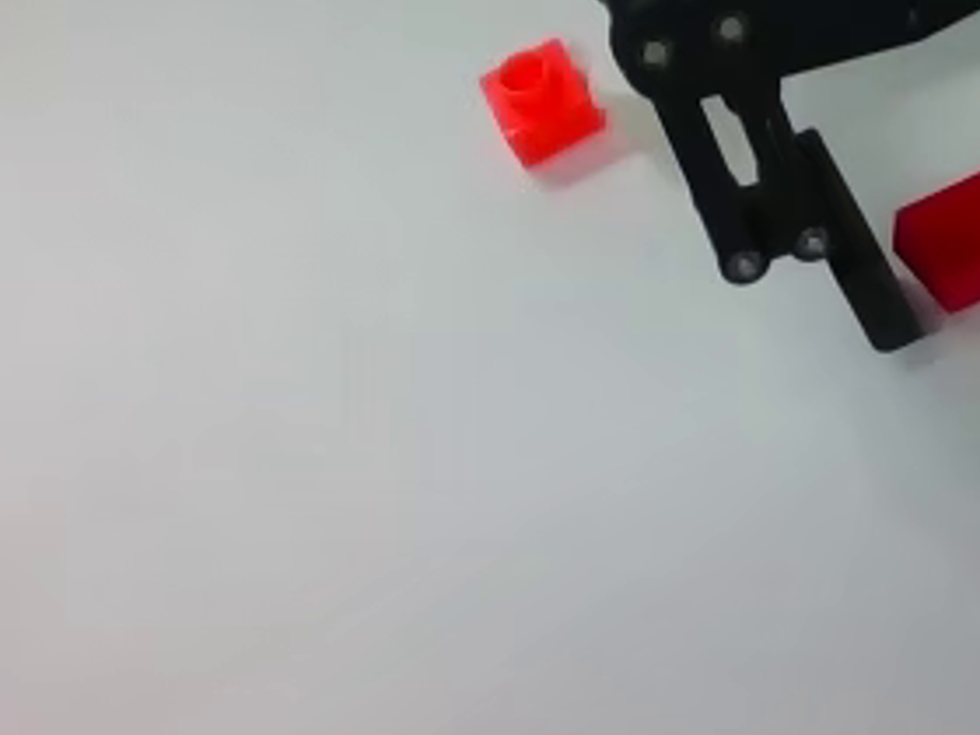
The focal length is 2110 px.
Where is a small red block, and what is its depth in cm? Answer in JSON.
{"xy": [547, 113], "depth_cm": 34.6}
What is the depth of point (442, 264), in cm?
34.5
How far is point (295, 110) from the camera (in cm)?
37.4
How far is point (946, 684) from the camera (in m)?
0.28
